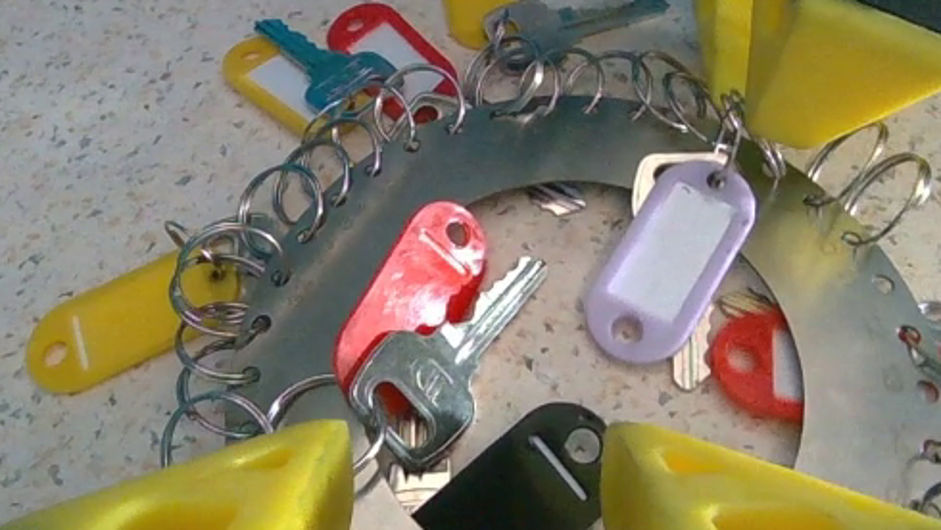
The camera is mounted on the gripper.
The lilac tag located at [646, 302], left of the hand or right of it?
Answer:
right
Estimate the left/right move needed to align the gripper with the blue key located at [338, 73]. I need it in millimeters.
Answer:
38 millimeters to the left
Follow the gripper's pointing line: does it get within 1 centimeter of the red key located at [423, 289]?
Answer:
no
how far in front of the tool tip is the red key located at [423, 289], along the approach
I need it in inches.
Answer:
2.4 inches
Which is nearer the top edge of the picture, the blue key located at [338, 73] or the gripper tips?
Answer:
the blue key located at [338, 73]
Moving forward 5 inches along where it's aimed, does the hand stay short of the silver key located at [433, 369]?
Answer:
no
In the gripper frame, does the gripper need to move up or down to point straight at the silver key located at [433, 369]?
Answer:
down
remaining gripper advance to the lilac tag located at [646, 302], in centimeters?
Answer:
6.2 centimeters
